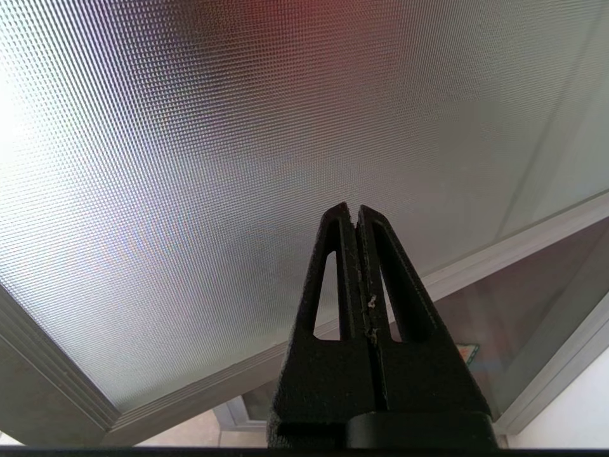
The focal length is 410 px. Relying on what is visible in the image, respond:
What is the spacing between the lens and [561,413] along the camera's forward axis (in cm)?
74.5

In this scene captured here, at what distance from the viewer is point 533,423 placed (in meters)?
0.864

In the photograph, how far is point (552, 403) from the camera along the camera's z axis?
0.783 metres

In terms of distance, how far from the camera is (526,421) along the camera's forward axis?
882 mm

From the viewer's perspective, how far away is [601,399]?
637 mm

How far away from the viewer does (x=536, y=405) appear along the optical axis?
80.7 centimetres

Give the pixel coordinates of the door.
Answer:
(177, 165)

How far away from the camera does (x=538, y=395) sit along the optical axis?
77.3 cm
